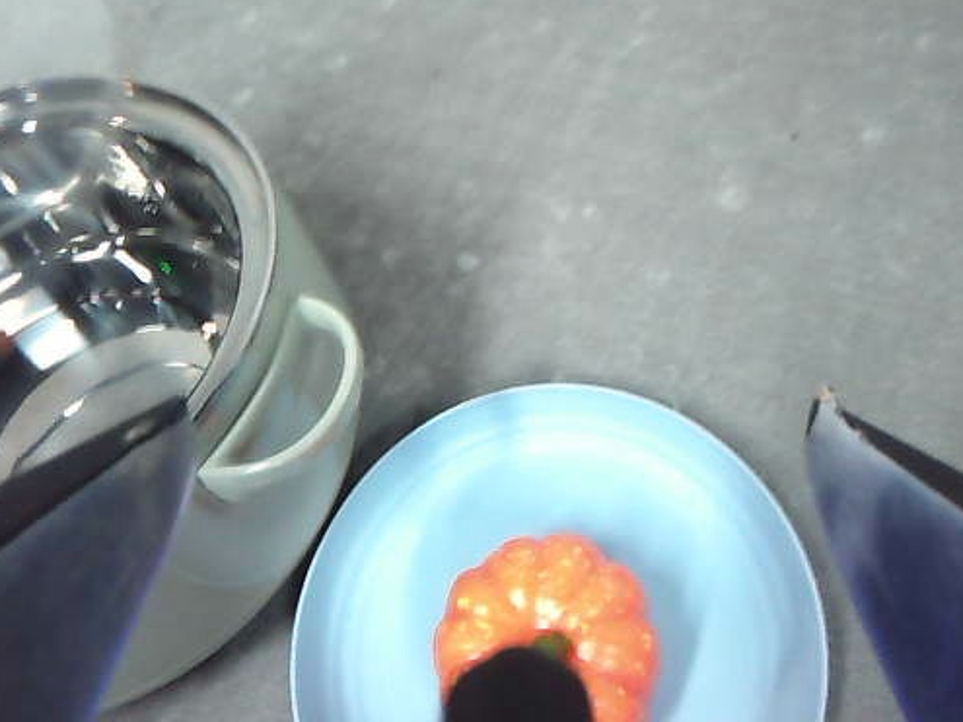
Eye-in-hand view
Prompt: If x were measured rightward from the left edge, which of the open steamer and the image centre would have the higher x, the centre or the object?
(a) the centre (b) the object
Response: a

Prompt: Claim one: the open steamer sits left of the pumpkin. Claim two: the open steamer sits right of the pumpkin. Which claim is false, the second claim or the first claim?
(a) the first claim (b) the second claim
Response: b

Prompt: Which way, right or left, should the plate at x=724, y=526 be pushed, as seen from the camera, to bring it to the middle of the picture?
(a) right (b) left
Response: b

